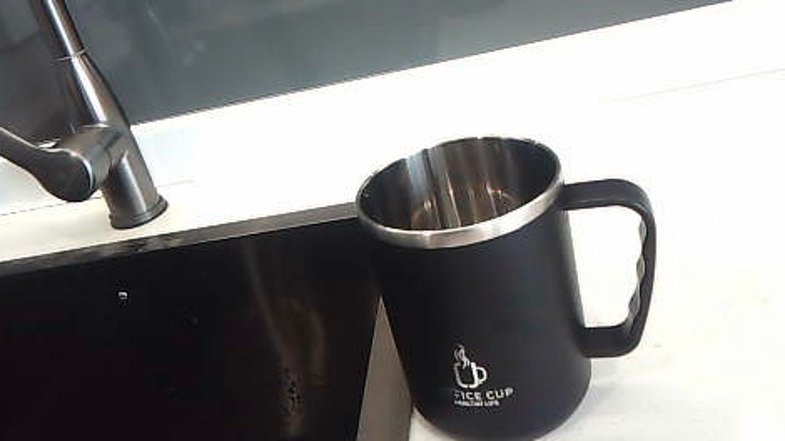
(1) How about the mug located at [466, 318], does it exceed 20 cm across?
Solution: nope
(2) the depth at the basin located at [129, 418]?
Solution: 62.2 cm
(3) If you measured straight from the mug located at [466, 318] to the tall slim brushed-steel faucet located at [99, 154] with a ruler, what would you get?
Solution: 37.0 cm
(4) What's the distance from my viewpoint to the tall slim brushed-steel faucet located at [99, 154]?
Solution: 56.1 cm
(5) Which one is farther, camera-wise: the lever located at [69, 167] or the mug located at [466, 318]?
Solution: the lever
